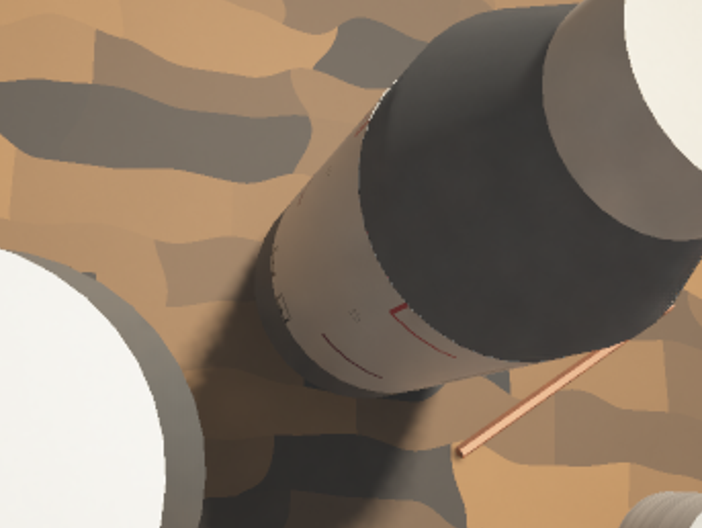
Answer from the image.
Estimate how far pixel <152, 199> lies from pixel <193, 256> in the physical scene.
0.015 m.
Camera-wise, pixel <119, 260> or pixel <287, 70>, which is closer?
Pixel <119, 260>.
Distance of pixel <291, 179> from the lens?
0.177 m.
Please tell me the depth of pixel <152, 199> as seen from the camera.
0.164 m.
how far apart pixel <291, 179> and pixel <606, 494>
0.104 m.
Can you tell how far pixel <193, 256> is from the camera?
0.165 m.
